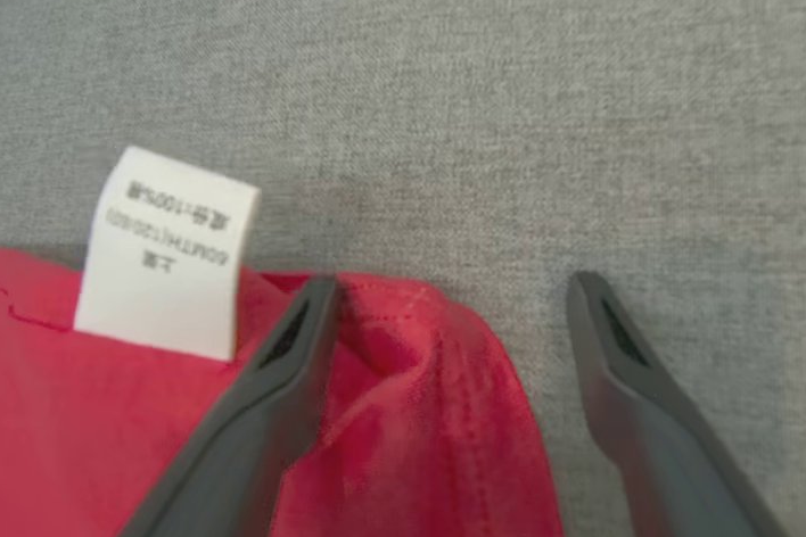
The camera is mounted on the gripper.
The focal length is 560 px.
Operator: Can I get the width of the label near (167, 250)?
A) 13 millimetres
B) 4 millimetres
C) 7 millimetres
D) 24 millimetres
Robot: D)
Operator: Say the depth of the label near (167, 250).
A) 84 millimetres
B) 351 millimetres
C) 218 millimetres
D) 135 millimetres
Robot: A)
